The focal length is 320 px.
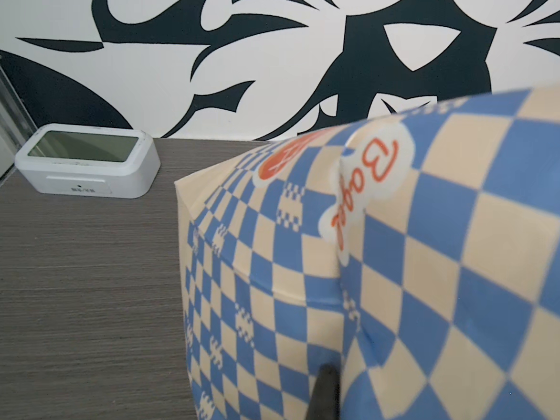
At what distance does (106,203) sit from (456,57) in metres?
0.532

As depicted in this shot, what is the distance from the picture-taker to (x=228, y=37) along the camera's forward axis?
46.3 cm

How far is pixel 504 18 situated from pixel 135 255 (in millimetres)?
576

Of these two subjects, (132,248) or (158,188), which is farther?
(158,188)

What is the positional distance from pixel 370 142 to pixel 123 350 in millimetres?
323

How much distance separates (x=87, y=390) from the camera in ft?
0.986

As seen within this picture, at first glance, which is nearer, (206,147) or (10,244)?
(10,244)

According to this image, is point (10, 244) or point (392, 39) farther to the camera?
point (392, 39)

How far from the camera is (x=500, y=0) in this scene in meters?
0.401

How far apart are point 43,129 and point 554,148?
1.767ft

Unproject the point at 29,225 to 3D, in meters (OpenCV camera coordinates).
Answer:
(-0.278, 0.015, 0.422)

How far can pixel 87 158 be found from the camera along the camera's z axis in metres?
0.430

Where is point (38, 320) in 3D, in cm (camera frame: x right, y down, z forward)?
(-21.8, 9.5, 34.4)

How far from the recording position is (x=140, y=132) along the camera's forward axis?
45.1 cm

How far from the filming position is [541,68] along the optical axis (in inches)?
17.95

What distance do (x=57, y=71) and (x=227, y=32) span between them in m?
0.248

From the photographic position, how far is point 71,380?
30.7cm

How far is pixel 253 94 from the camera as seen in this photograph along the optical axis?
515 mm

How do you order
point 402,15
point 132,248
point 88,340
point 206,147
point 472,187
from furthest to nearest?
point 206,147 > point 402,15 > point 132,248 > point 88,340 > point 472,187

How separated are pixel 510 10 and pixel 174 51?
0.487 meters

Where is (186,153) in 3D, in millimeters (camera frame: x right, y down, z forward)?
(-132, -79, 506)

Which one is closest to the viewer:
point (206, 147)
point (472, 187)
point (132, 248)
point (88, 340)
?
point (472, 187)

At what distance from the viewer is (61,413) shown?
0.291 metres
